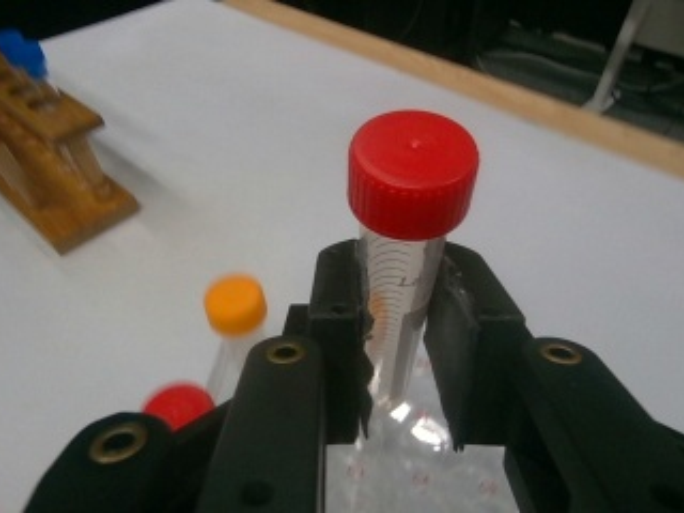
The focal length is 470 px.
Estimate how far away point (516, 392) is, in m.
0.073
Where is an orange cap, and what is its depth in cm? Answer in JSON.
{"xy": [236, 298], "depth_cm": 16.1}
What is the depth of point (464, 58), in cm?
176.9
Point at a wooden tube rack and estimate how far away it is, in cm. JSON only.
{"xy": [45, 180], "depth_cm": 37.7}
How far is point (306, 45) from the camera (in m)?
0.585
